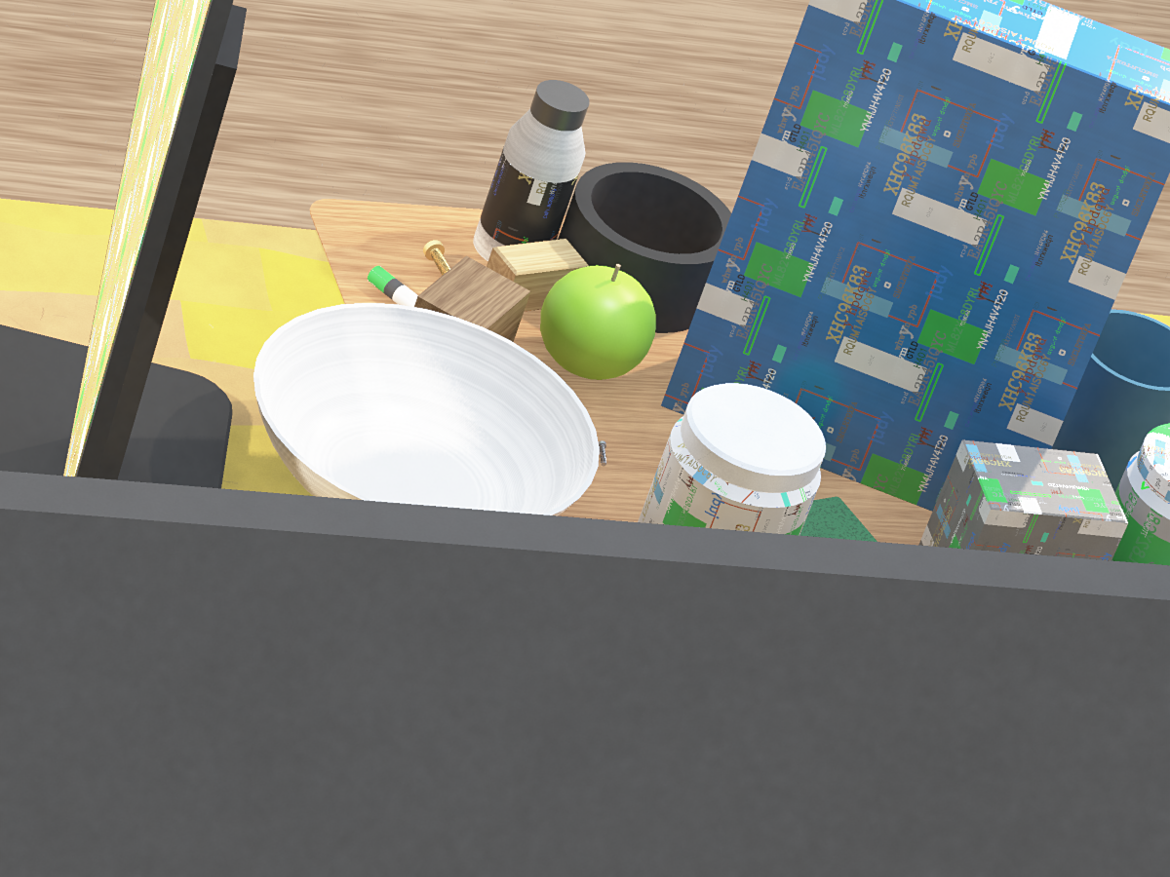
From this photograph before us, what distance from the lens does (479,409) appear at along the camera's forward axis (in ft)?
8.499

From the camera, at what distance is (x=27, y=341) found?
2.542 meters

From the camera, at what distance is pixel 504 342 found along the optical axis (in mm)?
2591

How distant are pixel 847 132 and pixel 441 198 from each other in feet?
5.543

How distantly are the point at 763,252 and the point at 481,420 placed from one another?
174 millimetres

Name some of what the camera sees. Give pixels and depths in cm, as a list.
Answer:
- cup [1120,393]: 267.7 cm
- battery [391,286]: 267.5 cm

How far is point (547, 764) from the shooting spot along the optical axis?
1749 mm

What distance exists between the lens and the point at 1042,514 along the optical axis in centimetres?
255.4

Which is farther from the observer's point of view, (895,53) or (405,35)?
(405,35)

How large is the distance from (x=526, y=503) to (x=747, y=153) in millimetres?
1912

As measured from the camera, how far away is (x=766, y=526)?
2.461 metres

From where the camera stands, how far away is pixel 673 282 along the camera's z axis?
8.884ft

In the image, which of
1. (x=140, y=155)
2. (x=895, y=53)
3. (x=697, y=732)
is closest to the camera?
(x=697, y=732)

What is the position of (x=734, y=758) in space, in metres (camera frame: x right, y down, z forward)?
(0.054, 0.115, 1.768)

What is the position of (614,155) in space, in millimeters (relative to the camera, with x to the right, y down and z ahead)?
(26, -250, 4359)

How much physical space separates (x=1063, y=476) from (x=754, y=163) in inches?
9.08

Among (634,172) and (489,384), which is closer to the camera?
(489,384)

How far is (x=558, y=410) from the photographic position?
2573 millimetres
